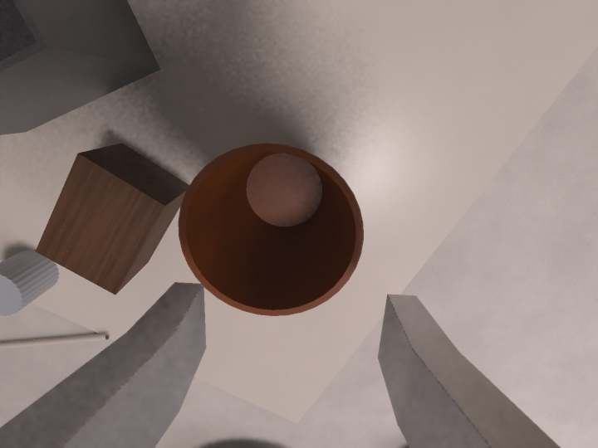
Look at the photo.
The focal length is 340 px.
quick check: the cup at 271,229 or the block at 110,216 closer to cam?
1. the block
2. the cup
1
Where along the depth axis is the cap at 25,280, counting from the camera?
1. 20 centimetres
2. 94 centimetres
3. 44 centimetres
1
Between the surface at 159,32 and the surface at 552,396, which is further from where the shot was taken?
1. the surface at 552,396
2. the surface at 159,32
1
Is it more than 7 centimetres from the camera to the surface at 137,214?
1. Yes
2. No
1
